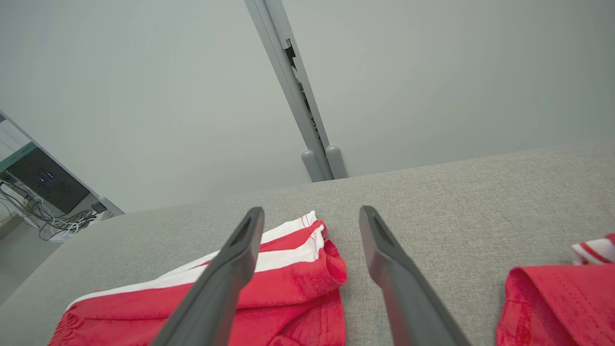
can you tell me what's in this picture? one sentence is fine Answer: two dark gripper fingers are over a grey surface with red and white fabric on it, and there's a pale wall or panel behind with some cables off to the left.
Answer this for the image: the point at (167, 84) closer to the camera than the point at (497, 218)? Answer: No
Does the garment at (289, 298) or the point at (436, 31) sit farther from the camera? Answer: point at (436, 31)
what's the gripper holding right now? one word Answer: nothing
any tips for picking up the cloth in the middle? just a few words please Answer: pinch a raised fold gently
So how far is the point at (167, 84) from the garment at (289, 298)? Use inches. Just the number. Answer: 25.9
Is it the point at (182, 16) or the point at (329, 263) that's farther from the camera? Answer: point at (182, 16)
